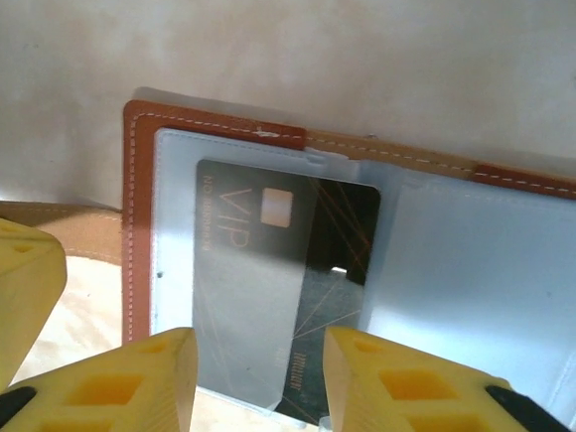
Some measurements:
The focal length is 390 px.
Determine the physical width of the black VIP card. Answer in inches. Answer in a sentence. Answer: I'd say 2 in.
